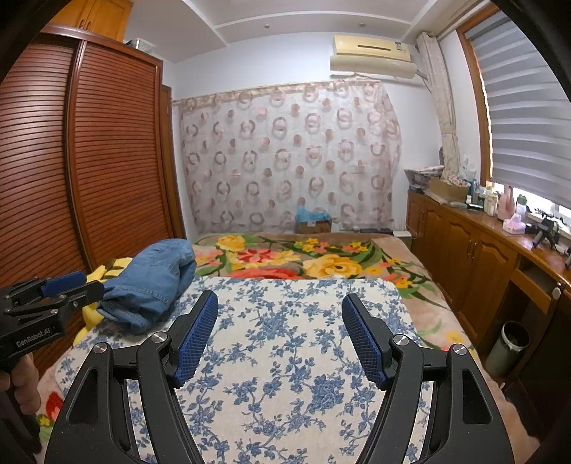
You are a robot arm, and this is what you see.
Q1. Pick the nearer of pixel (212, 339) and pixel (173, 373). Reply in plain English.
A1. Pixel (173, 373) is closest.

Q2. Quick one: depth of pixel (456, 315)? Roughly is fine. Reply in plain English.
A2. That's 1088 millimeters.

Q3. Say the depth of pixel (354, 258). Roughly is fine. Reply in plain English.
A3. About 1196 millimeters.

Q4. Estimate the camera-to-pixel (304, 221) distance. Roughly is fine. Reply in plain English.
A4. Somewhere near 2043 millimeters.

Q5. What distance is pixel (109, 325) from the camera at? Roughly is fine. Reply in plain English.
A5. About 365 millimeters.

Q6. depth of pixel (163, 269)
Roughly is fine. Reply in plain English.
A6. It's about 420 millimeters away.

